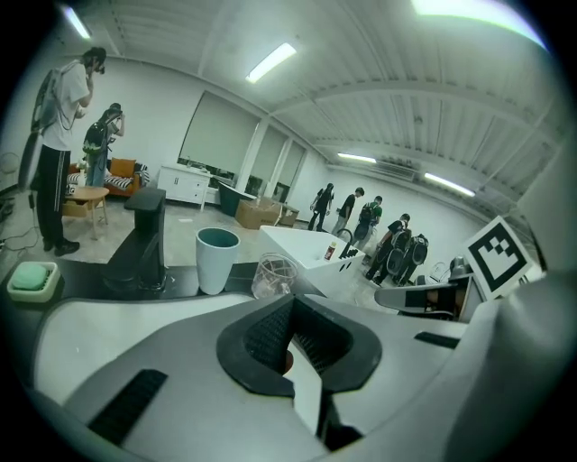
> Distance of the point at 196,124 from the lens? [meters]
approx. 2.133 meters
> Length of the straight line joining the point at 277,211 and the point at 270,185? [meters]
approx. 1.383 meters
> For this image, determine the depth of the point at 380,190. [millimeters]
approx. 3733 millimeters
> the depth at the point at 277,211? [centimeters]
approx. 294.5 centimeters
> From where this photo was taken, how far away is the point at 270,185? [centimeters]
approx. 392.7 centimeters
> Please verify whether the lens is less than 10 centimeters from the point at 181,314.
no
